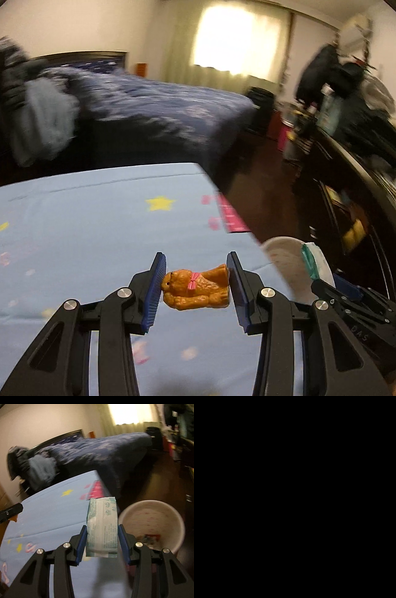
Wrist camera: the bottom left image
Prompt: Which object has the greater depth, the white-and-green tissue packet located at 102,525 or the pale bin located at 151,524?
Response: pale bin

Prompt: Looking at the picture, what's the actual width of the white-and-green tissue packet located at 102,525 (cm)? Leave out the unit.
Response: 3.9

